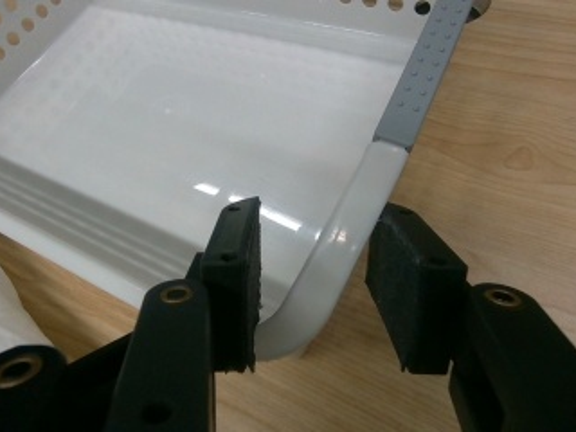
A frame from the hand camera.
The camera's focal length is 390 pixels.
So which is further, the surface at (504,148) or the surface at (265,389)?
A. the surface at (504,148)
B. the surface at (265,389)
A.
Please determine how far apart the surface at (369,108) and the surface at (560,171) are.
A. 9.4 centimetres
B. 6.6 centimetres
A.
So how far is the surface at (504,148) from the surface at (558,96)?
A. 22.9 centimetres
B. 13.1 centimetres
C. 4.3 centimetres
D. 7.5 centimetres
C.
